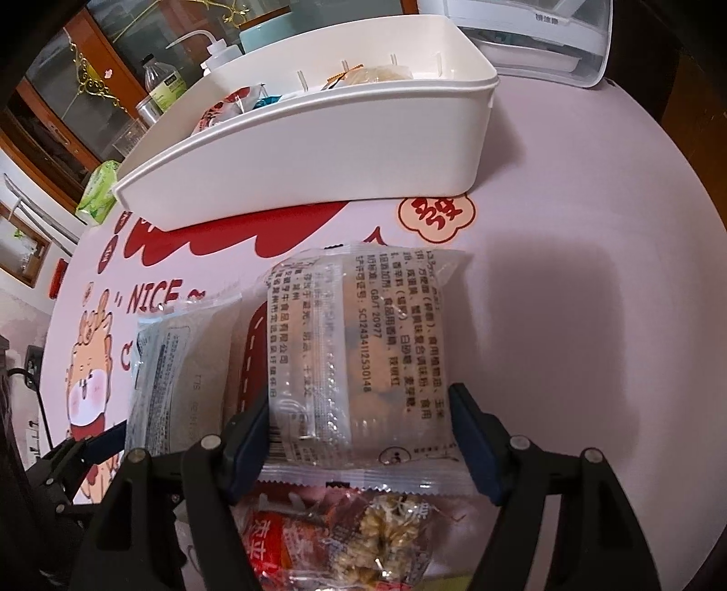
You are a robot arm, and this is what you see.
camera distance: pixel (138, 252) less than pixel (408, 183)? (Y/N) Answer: N
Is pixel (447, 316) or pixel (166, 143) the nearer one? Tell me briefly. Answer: Of pixel (447, 316) and pixel (166, 143), the camera is closer to pixel (447, 316).
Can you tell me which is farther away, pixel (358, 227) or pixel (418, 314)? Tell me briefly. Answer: For pixel (358, 227) versus pixel (418, 314), the deeper object is pixel (358, 227).
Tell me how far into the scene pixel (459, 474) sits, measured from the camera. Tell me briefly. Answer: The depth of pixel (459, 474) is 4 inches.
